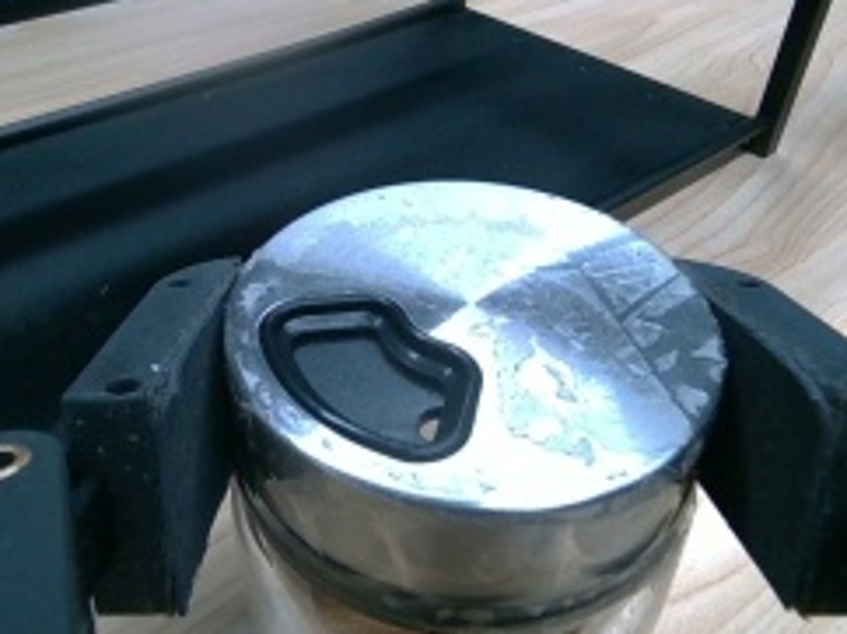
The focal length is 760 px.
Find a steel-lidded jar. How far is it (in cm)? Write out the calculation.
Position in the image: (474, 380)
Opposite edges: (243, 436), (698, 436)
Size in pixels = 698 - 243 = 455 px
Actual size ≈ 4.3 cm
Depth = focal length * actual size / size in pixels = 760 * 4.3 / 455 = 7.2 cm
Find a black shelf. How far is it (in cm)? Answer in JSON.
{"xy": [162, 183], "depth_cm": 24.9}
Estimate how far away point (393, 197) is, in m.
0.100
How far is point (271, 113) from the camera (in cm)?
29.1
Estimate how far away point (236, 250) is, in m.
0.220
